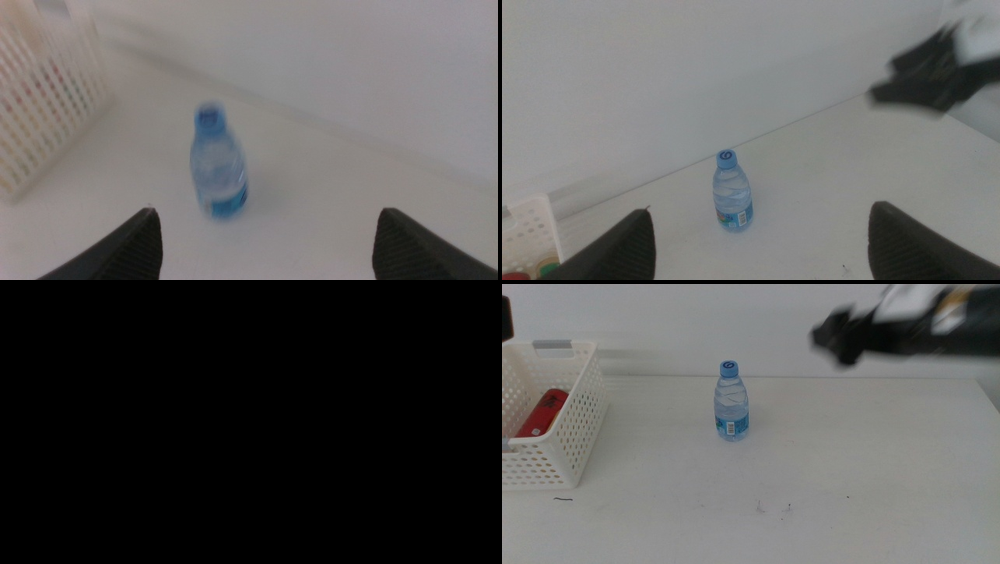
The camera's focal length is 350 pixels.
**Question:** Can you tell me which is farther away, pixel 951,143 or pixel 830,243? Reply in plain English.
**Answer:** Between pixel 951,143 and pixel 830,243, the one lying at greater depth is pixel 951,143.

**Question:** Are the camera and the bottle seen at 732,191 more than 30 cm apart?
**Answer:** yes

**Question:** Distance between the bottle seen at 732,191 and pixel 843,139 please
Reply in plain English.
**Answer:** In the real scene, the bottle seen at 732,191 and pixel 843,139 are separated by 32.3 cm, point to point.

**Question:** Check whether pixel 931,88 lies at a greater depth than pixel 732,200.
**Answer:** no

**Question:** Estimate the distance from the camera to pixel 843,139. Reply in plain English.
**Answer:** The distance from the camera to pixel 843,139 is 76.8 cm.

**Question:** the depth at pixel 849,83? Reply in plain English.
**Answer:** From where the picture was taken, pixel 849,83 is about 88.7 cm away.

**Question:** Find the depth of pixel 794,200. Reply in plain English.
**Answer:** Judging by eye, pixel 794,200 is 65.9 cm from the camera.

